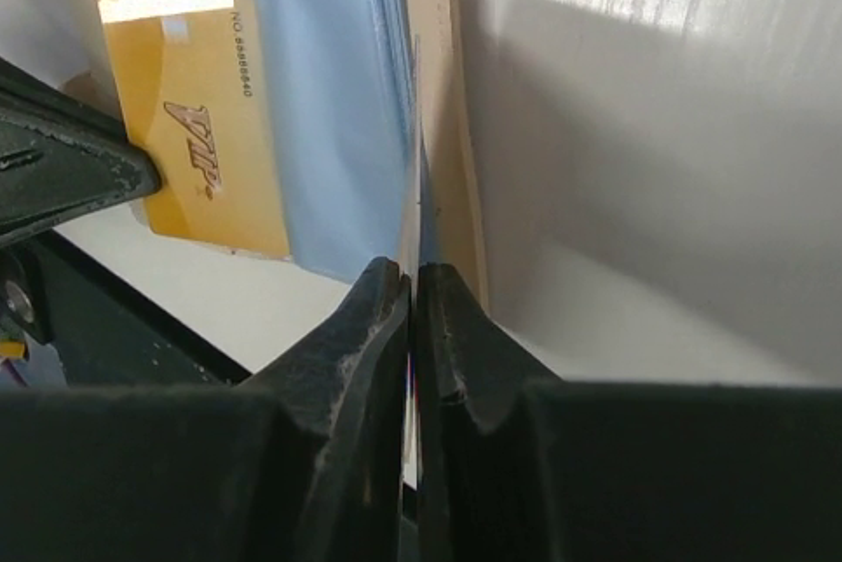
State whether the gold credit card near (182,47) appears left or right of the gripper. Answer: left
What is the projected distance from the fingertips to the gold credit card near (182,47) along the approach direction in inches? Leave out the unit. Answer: 3.0
